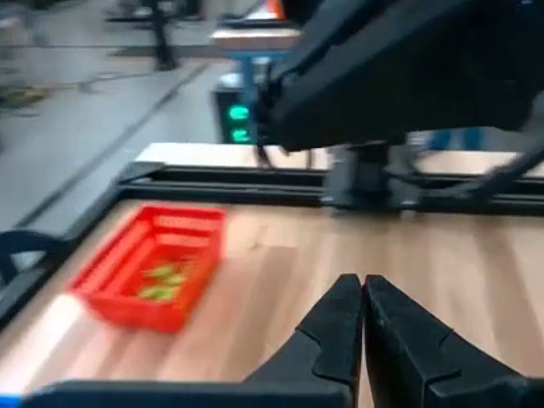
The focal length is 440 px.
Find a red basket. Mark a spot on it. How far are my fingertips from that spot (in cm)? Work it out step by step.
Where the fingertips would meet: at (365, 298), depth ≈ 11.0 cm
Red basket: at (170, 233), depth ≈ 53.9 cm
Forward = object depth - fingertip depth = 53.9 - 11.0 = 42.9 cm
Right of the fingertips ≈ -20.1 cm
Down from the fingertips ≈ -0.5 cm
Straight-line distance = √(forward² + right² + down²) = √(42.9² + (-20.1)² + (-0.5)²) = 47.4 cm
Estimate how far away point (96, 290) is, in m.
0.45
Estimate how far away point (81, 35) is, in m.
4.98
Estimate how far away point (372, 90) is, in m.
0.11
